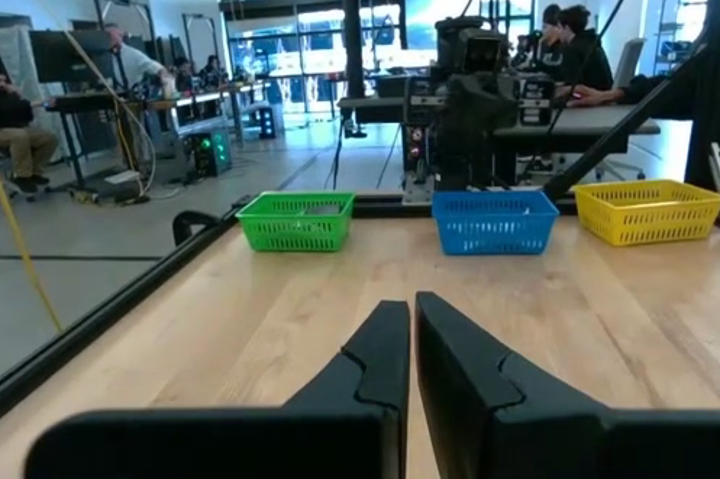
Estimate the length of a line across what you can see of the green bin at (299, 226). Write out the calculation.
Physical size ≈ 15.2 cm
Edge pixels: (239, 221), (349, 221)
Size in the image = 349 - 239 = 110 px
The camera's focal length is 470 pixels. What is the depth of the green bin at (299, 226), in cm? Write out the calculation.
Distance = focal length * physical size / size in the image = 470 * 15.2 / 110 = 64.9 cm
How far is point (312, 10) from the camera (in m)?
4.069
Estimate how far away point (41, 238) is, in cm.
306.1
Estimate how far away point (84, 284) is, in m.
2.315
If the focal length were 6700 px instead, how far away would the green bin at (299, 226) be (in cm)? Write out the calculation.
Distance = focal length * physical size / size in the image = 6700 * 15.2 / 110 = 925.8 cm
